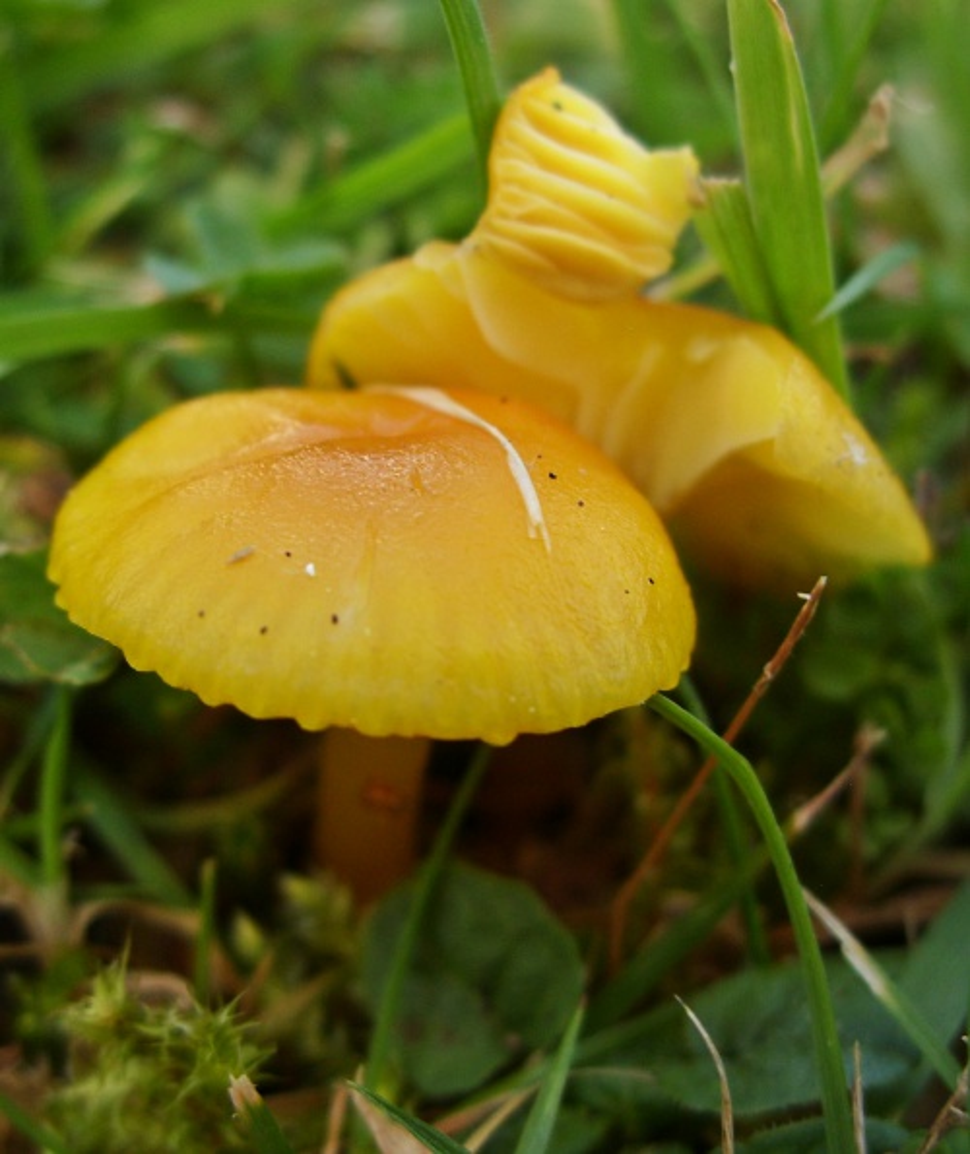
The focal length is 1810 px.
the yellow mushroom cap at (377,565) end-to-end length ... 36 millimetres.
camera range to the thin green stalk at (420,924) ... 118 millimetres.
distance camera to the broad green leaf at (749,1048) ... 109 millimetres.
